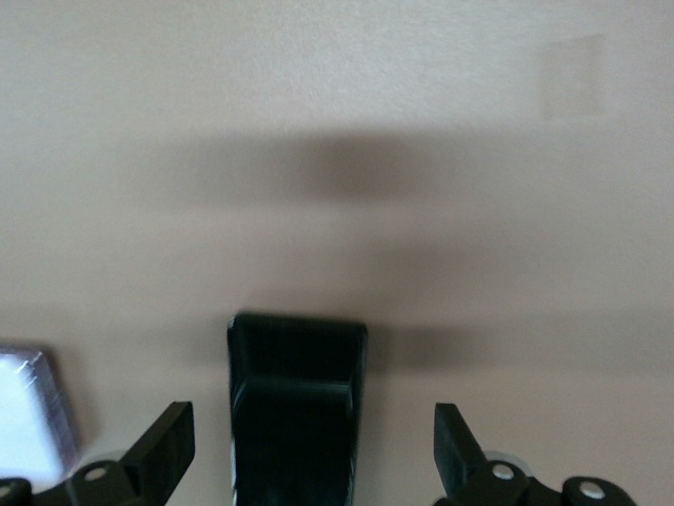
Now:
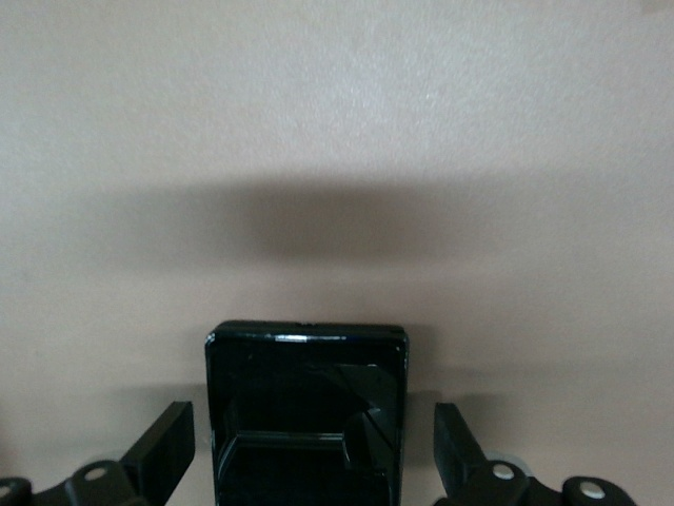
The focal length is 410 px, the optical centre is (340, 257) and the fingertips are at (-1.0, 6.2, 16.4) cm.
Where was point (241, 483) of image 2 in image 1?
[249, 419]
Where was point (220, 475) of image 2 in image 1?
[235, 408]
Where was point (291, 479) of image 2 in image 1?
[281, 415]
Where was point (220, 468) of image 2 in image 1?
[235, 402]
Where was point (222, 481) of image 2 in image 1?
[236, 413]
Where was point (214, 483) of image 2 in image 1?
[230, 412]
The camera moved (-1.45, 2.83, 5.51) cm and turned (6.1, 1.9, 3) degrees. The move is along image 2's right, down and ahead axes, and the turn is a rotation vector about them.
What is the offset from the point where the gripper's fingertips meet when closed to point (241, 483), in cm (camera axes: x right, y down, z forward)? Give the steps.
Match in image 1: (249, 419)
Lens distortion: small
With the camera's turn undone = (249, 419) rotated by (-6.1, -1.9, -3) degrees = (240, 479)
Parallax in y = 479 - 483 = -4 px, too small to triangulate
Estimated depth ≈ 14.5 cm
Right of the camera = (x - centre x) · depth / focal length = (241 - 340) · 14.5 / 410 = -3.5 cm
Down from the camera = (y - centre y) · depth / focal length = (483 - 257) · 14.5 / 410 = 8.0 cm
From the fingertips = (right, down, depth) - fingertips = (-3.5, 8.0, 14.5) - (-1.0, 6.2, 16.4) = (-2.5, 1.8, -1.9) cm
If I closed now, would that point be between the fingertips? maybe
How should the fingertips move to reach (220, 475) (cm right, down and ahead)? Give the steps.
Match in image 1: (235, 408)
Lens distortion: small
With the camera's turn undone = (235, 408) rotated by (-6.1, -1.9, -3) degrees = (225, 468)
Parallax in y = 468 - 475 = -7 px, too small to triangulate
Estimated depth ≈ 14.6 cm
Right of the camera = (x - centre x) · depth / focal length = (220 - 340) · 14.6 / 410 = -4.3 cm
Down from the camera = (y - centre y) · depth / focal length = (475 - 257) · 14.6 / 410 = 7.8 cm
From the fingertips = (right, down, depth) - fingertips = (-4.3, 7.8, 14.6) - (-1.0, 6.2, 16.4) = (-3.3, 1.6, -1.8) cm
If I closed now, would that point be between the fingertips? maybe
